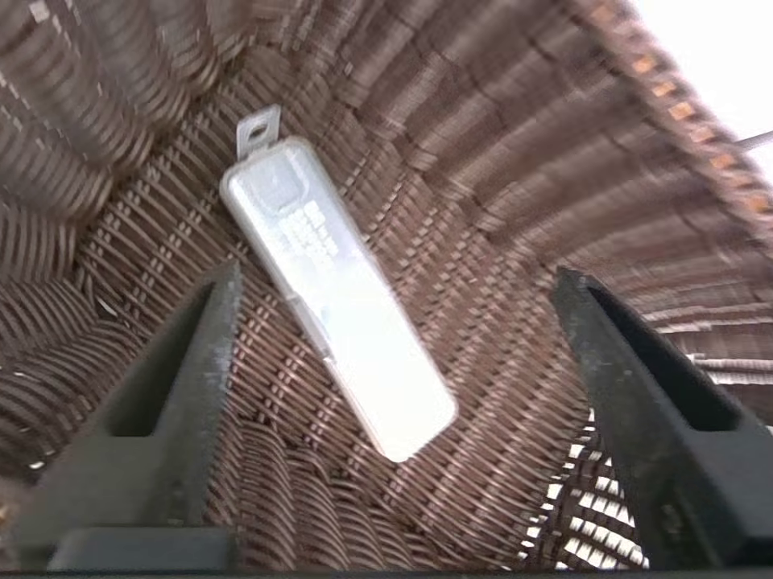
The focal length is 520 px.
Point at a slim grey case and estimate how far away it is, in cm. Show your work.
Position in the image: (336, 297)
Edges: (238, 124), (425, 445)
Span in the image = √((425 - 238)² + (445 - 124)²) = 371 px
Actual span ≈ 13.8 cm
Depth = focal length · actual span / span in the image = 520 · 13.8 / 371 = 19.3 cm
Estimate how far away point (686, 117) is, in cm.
16.1
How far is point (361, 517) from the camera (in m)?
0.19
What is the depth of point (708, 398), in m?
0.09
